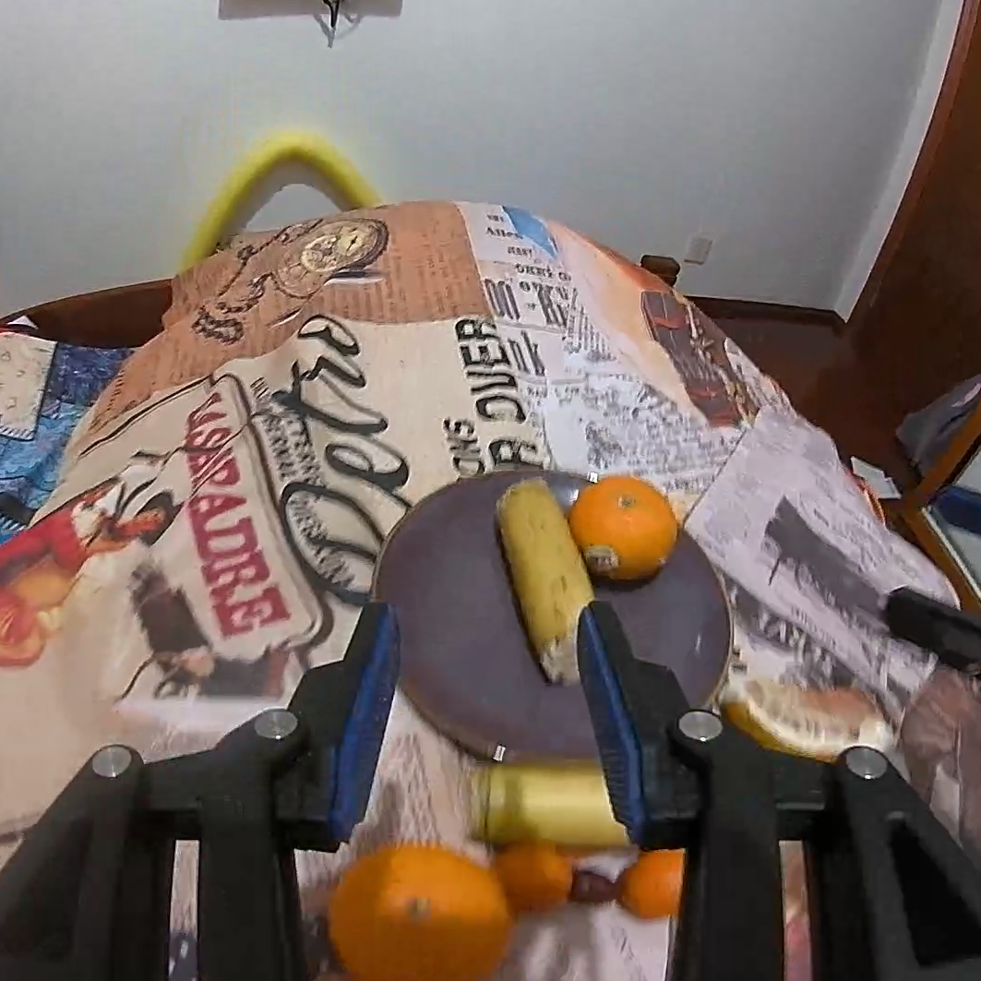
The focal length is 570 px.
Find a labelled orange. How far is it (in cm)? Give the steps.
Position in the image: (621, 522)
Opposite edges: (600, 479), (649, 576)
Apparent size = sqrt((649 - 600)^2 + (576 - 479)^2) = 109 px
Physical size: about 6.1 cm
Distance from the camera = focal length * physical size / apparent size = 570 * 6.1 / 109 = 31.9 cm
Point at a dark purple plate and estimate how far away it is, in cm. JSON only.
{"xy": [472, 676], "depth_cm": 26.6}
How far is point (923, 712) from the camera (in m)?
0.282
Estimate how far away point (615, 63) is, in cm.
117.0
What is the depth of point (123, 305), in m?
0.687
